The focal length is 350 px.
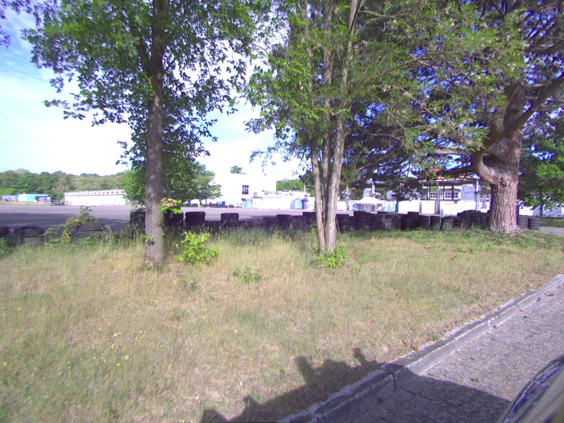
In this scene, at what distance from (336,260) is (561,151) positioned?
116 feet

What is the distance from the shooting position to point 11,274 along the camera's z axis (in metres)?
5.08

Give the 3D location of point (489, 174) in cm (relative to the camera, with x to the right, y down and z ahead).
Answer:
(839, -145, 1474)

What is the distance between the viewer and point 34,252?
706 centimetres

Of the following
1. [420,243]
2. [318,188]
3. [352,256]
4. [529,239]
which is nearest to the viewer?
[318,188]

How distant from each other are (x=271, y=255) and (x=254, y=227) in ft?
9.20

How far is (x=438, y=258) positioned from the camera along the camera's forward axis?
7.64 meters

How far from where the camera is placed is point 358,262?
7563 millimetres

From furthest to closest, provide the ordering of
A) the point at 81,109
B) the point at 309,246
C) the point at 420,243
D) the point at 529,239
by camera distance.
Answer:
1. the point at 529,239
2. the point at 420,243
3. the point at 309,246
4. the point at 81,109

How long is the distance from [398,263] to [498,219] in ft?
34.3

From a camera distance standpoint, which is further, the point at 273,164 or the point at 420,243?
the point at 420,243

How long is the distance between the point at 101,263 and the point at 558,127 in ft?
83.2

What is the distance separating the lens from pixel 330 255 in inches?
290

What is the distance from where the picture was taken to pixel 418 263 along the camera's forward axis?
22.6ft

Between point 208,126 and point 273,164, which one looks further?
point 273,164

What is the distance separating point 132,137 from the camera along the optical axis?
5699 millimetres

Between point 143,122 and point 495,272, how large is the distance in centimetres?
696

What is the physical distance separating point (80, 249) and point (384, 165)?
51.0 ft

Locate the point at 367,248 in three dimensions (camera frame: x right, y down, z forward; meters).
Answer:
(2.18, 0.91, 9.12)

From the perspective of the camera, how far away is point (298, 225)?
14.2m

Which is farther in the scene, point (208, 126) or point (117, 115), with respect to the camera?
point (208, 126)

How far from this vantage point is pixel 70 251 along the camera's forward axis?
7.28 m

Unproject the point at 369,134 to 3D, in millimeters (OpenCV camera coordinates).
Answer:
(2942, -2531, 12086)
